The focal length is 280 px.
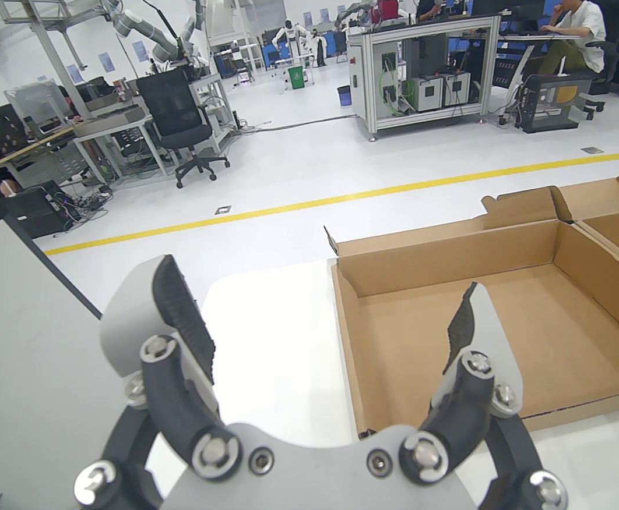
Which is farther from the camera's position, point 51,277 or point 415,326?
point 51,277

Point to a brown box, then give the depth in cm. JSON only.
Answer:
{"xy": [541, 330], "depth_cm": 30.0}

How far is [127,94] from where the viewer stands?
11.605 ft

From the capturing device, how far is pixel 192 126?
10.101 ft

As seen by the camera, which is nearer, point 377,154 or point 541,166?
point 541,166

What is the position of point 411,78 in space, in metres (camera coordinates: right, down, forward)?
(1.065, -1.851, 2.902)

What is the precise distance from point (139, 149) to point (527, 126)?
452.7cm

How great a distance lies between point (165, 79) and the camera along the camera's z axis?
2880 mm

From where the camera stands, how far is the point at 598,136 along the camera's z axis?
2228mm

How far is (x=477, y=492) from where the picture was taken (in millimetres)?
204

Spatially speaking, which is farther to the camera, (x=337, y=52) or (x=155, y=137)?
(x=337, y=52)

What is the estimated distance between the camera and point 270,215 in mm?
2157

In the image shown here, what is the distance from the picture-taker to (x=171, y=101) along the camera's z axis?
2.955 m

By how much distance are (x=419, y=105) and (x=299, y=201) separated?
180.5 cm

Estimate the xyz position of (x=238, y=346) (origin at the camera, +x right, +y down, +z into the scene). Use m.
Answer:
(-0.100, 0.128, 0.386)

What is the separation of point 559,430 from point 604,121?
3.763 meters

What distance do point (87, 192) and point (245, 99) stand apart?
3.531m

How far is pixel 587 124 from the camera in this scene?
2.455 m
